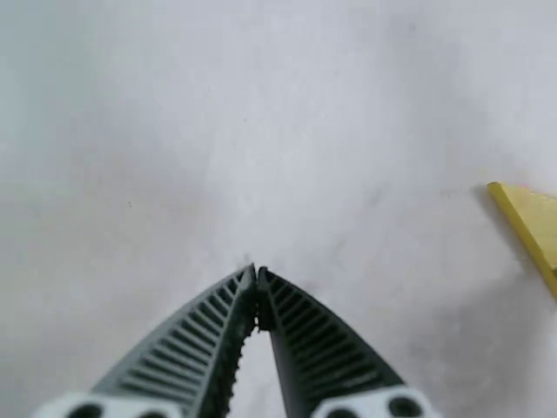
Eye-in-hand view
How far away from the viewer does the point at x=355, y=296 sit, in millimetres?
Approximately 176mm.
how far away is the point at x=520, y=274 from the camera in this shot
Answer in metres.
Approximately 0.181m.
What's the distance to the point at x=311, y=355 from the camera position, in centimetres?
Approximately 9.2cm.
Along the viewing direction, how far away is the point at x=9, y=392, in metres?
Approximately 0.165m.
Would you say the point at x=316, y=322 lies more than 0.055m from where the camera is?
Yes.
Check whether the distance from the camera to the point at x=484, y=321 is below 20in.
Yes.
